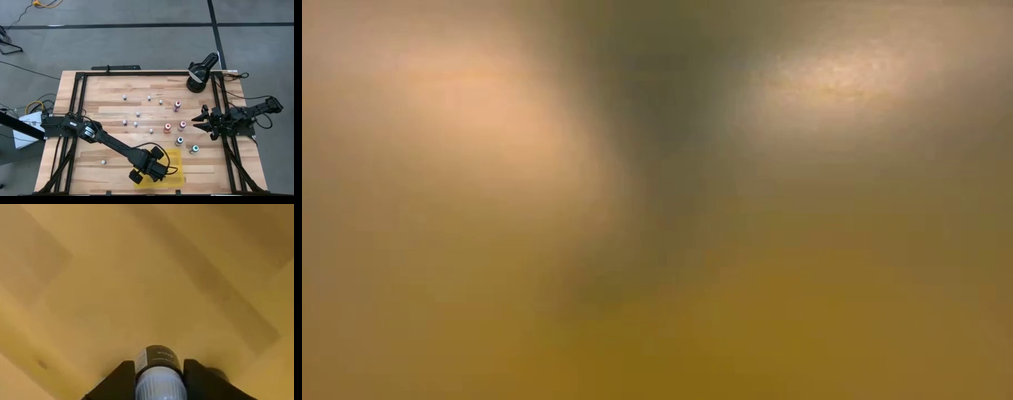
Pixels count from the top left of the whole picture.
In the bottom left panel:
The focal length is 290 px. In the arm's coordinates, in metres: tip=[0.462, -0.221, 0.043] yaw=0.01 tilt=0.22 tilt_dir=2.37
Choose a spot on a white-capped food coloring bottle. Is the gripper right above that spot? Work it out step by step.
White-capped food coloring bottle: at (159, 396)
Going straight down, the gripper lands at: (162, 375)
Gap right in the image: about 0.000 m
Gap up in the image: about 0.002 m
Image right, in the arm's axes = (cos(yaw), sin(yaw)) = (cos(0.01), sin(0.01)) = (1.000, 0.010)
Image up, in the arm's axes = (-sin(yaw), cos(yaw)) = (-0.010, 1.000)
Move = gap right * image right + gap up * image up = 0.000 * (1.000, 0.010) + 0.002 * (-0.010, 1.000) = (0.000, 0.002) m
Target = tip + move = (0.462, -0.221) + (0.000, 0.002) = (0.462, -0.219) m
Distance to move = sqrt(0.000^2 + 0.002^2) = 0.002 m
Lined up (within 0.02 m)? 0.002 < 0.02, so yes
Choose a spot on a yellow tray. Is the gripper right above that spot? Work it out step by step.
Yellow tray: at (114, 276)
Going straight down, the gripper lands at: (162, 375)
Gap right in the image: about -0.027 m
Gap up in the image: about 0.035 m
Image right, in the arm's axes = (cos(yaw), sin(yaw)) = (cos(0.01), sin(0.01)) = (1.000, 0.010)
Image up, in the arm's axes = (-sin(yaw), cos(yaw)) = (-0.010, 1.000)
Move = gap right * image right + gap up * image up = -0.027 * (1.000, 0.010) + 0.035 * (-0.010, 1.000) = (-0.027, 0.035) m
Target = tip + move = (0.462, -0.221) + (-0.027, 0.035) = (0.435, -0.186) m
Distance to move = sqrt((-0.027)^2 + 0.035^2) = 0.044 m
Lined up (within 0.02 m)? 0.044 >= 0.02, so no
